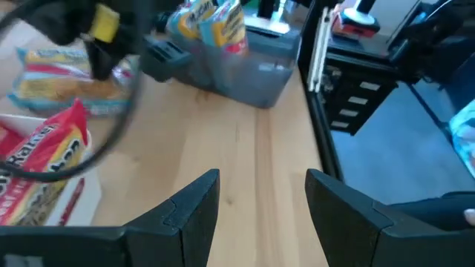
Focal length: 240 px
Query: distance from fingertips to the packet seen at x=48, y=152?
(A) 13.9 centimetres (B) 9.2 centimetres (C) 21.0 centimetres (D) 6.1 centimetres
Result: A
